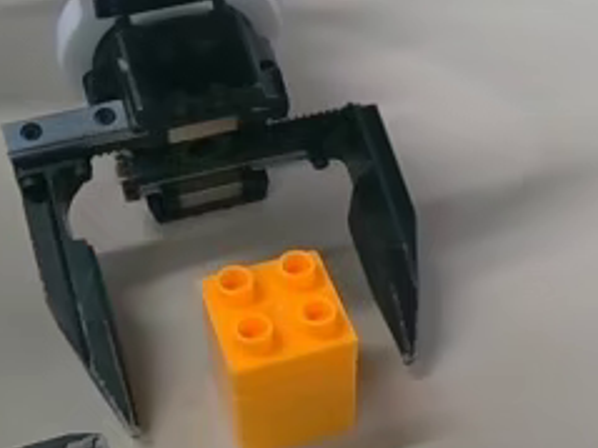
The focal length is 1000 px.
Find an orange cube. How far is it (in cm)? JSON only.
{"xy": [276, 316], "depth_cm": 22.7}
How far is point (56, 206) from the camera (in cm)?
25.6
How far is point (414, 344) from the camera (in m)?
0.266
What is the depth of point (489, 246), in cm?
29.5
